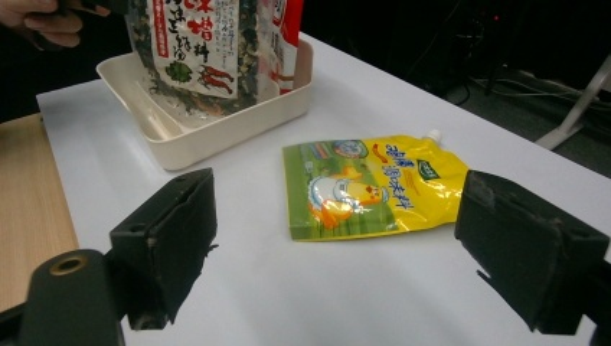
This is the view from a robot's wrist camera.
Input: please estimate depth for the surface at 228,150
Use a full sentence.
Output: The z-distance from the camera to the surface at 228,150 is 38.6 cm.
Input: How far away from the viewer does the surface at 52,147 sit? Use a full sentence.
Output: The range from the camera to the surface at 52,147 is 39.1 cm.
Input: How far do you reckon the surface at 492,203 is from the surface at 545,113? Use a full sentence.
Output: The Euclidean distance from the surface at 492,203 to the surface at 545,113 measures 196.6 cm.
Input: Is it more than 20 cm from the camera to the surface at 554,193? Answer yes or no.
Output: Yes.
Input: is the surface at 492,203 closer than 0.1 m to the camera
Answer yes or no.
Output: Yes.
